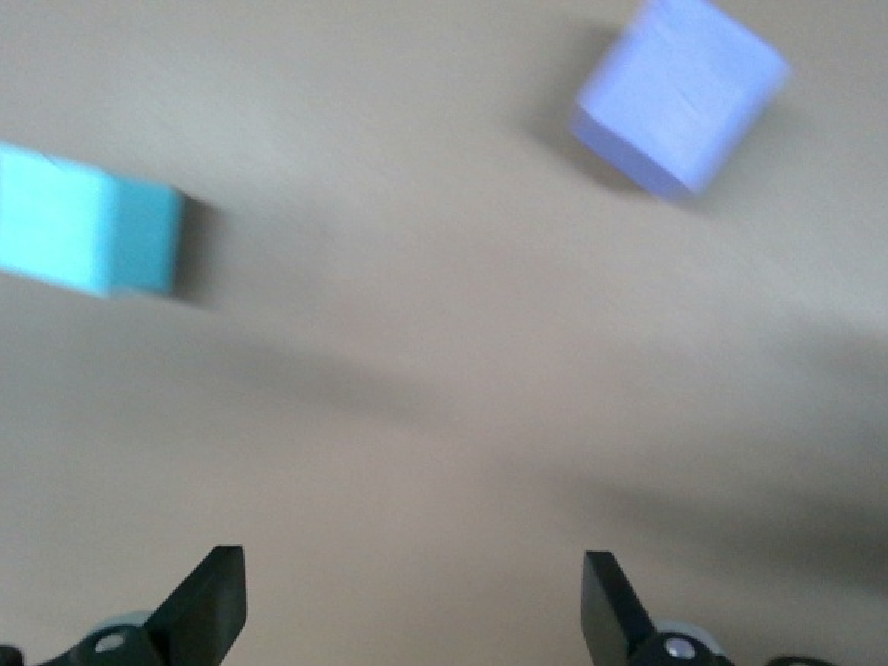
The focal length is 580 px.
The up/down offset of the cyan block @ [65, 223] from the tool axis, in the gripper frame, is 120 mm up.
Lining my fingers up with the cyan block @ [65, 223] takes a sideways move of 178 mm left.
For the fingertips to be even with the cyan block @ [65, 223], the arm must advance 124 mm.
